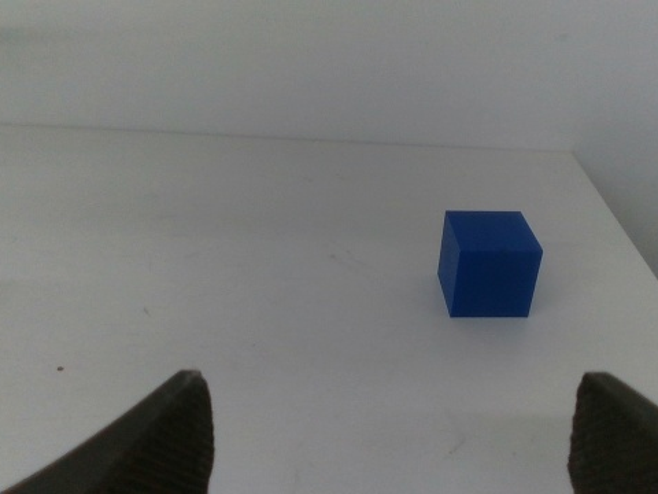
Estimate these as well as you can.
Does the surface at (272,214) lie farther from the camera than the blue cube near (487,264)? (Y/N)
Y

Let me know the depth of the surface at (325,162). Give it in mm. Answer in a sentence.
The surface at (325,162) sits 596mm from the camera.

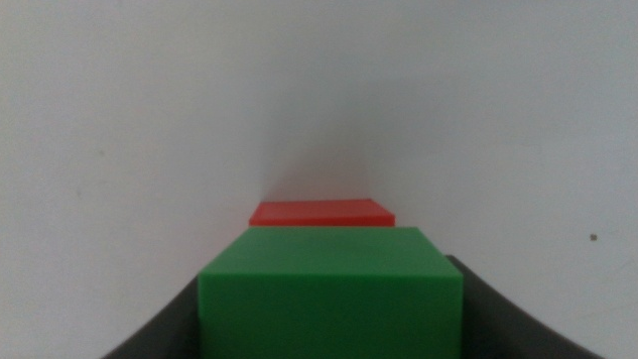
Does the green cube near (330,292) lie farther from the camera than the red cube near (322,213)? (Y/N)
N

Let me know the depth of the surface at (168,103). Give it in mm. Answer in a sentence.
The surface at (168,103) sits 193mm from the camera.

